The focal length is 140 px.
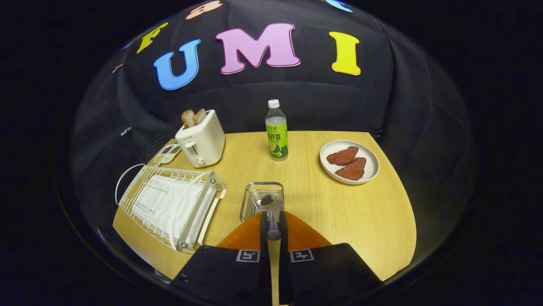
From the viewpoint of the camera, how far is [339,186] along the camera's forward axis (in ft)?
1.12

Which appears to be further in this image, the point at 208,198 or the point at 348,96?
the point at 348,96

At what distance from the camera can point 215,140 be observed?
1.508ft

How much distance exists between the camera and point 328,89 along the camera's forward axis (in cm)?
53.7

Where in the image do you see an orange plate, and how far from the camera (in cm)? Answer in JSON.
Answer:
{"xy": [306, 239], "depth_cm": 8.4}

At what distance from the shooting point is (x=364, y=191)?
1.010 ft

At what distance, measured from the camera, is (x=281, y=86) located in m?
0.54

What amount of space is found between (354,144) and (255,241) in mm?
480

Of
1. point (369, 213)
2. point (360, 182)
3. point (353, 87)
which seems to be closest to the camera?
point (369, 213)

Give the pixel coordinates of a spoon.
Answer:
(273, 226)

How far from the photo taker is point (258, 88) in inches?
21.41

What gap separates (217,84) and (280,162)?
50.4cm

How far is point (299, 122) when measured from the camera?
666mm

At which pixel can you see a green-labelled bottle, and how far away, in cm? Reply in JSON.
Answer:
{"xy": [277, 134], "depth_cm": 37.6}

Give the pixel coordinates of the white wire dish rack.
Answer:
[170,204]

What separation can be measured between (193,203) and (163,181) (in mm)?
217

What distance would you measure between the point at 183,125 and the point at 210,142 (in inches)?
6.51

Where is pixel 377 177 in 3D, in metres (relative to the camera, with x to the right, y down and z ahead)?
(0.311, 0.064, 0.335)

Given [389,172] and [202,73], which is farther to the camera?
[202,73]

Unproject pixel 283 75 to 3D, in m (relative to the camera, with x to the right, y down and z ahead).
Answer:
(0.033, -0.413, 0.497)

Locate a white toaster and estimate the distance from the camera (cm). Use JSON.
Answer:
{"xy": [202, 140], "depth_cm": 39.1}

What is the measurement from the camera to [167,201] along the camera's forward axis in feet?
1.08

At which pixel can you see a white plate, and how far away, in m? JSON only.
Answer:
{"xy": [370, 158], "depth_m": 0.383}
